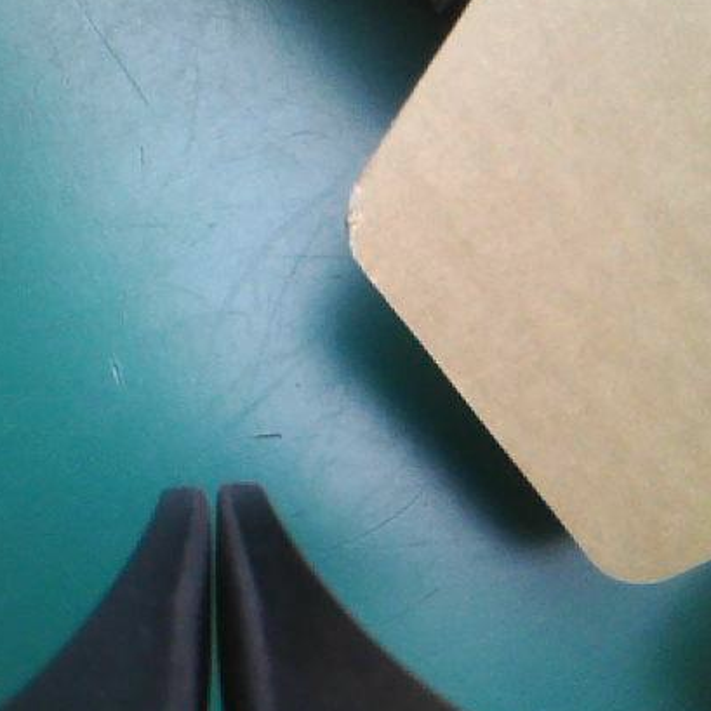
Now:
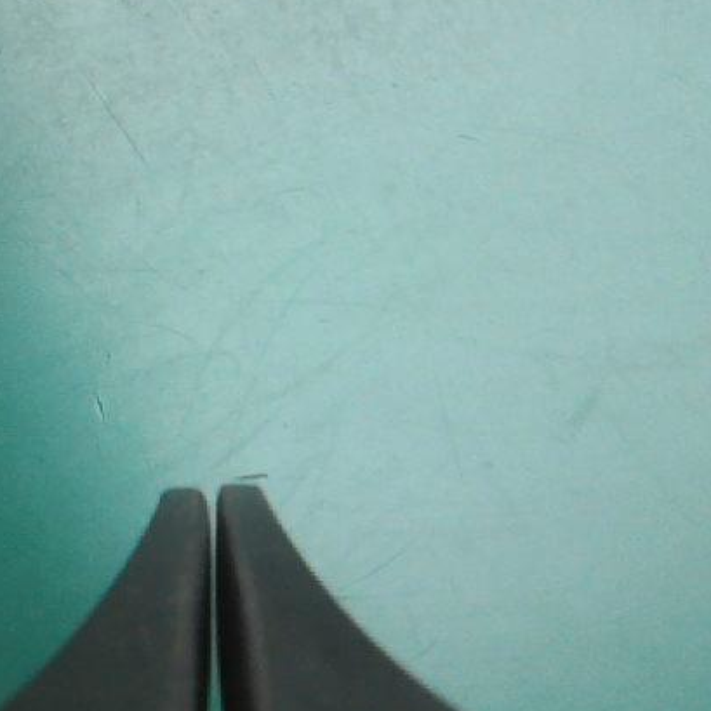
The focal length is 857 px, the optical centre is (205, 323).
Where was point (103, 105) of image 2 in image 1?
[100, 38]
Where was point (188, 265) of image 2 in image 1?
[197, 219]
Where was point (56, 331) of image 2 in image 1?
[68, 292]
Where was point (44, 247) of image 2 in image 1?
[49, 202]
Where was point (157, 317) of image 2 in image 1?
[168, 275]
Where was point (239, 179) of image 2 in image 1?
[246, 123]
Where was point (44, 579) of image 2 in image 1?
[73, 535]
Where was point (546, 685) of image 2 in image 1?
[538, 623]
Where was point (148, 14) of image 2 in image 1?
out of view
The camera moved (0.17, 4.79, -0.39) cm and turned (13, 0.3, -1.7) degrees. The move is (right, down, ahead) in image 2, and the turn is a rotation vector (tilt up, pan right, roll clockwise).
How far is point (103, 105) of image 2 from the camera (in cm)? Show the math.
Same point in image 1: (100, 38)
Lens distortion: small
With the camera's turn undone = (100, 38) rotated by (-13, -0.3, 1.7) degrees = (106, 239)
Parallax in y = 239 - 105 = 134 px
Pixels from centre = 239 - 323 = -84 px
Depth = (focal length * move down - pixels from centre * move ahead) / parallax = (857 * 4.79 - (-84) * (-0.39)) / 134 = (4105.03 - 32.76) / 134 = 4072.27 / 134 = 30.4 cm
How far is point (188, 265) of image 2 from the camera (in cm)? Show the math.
Same point in image 1: (197, 219)
Lens distortion: small
With the camera's turn undone = (197, 219) rotated by (-13, -0.3, 1.7) degrees = (193, 414)
Parallax in y = 414 - 265 = 149 px
Pixels from centre = 414 - 323 = 91 px
Depth = (focal length * move down - pixels from centre * move ahead) / parallax = (857 * 4.79 - 91 * (-0.39)) / 149 = (4105.03 - (-35.49)) / 149 = 4140.52 / 149 = 27.8 cm
